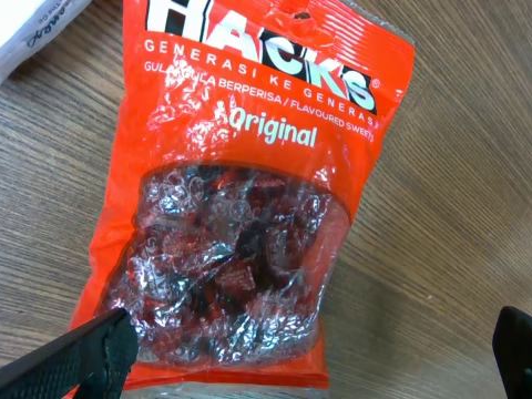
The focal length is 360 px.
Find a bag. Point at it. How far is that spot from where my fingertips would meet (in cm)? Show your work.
Where the fingertips would meet: at (311, 327), depth ≈ 9.5 cm
Bag: at (266, 82), depth ≈ 11.4 cm
Ahead = object depth - fingertip depth = 11.4 - 9.5 = 1.9 cm
Right of the fingertips ≈ -1.4 cm
Down from the fingertips ≈ -7.1 cm
Distance = sqrt(ahead^2 + right^2 + down^2) = sqrt(1.9^2 + (-1.4)^2 + (-7.1)^2) = 7.5 cm
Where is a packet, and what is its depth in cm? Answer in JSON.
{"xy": [8, 27], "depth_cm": 8.6}
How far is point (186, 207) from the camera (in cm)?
11.2
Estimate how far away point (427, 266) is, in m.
0.22
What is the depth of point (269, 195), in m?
0.12
